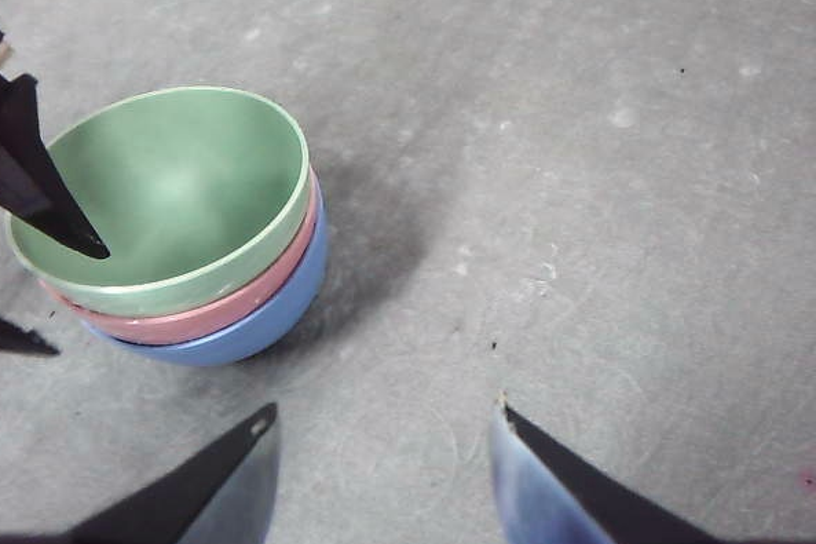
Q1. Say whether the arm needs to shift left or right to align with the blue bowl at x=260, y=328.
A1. left

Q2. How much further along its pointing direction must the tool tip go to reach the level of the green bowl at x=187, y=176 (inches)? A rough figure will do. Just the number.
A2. 11

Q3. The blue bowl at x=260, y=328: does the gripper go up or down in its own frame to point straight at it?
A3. down

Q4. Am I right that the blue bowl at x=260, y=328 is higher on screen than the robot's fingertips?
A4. yes

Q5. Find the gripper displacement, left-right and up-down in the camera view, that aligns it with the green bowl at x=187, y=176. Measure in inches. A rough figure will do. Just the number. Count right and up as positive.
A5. [-5, +0]

